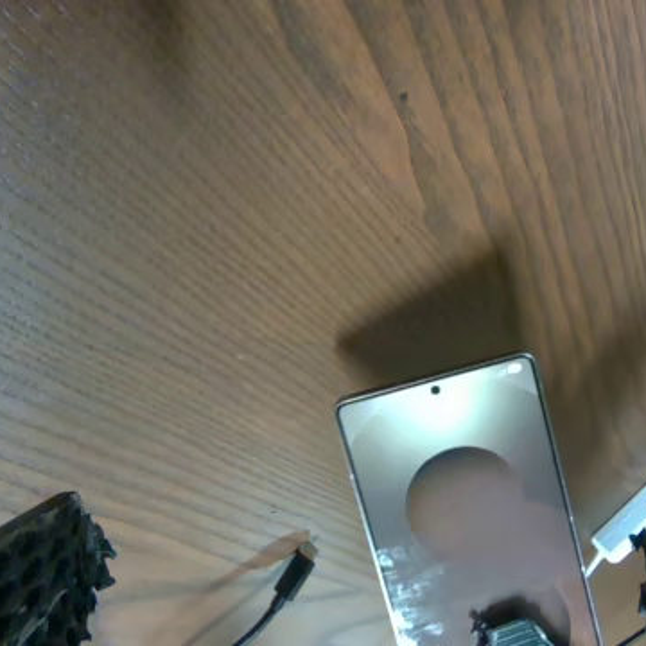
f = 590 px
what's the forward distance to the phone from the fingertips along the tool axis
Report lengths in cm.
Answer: About 9.9 cm.
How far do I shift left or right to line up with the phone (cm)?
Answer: Looks like 2.6 cm to the right.
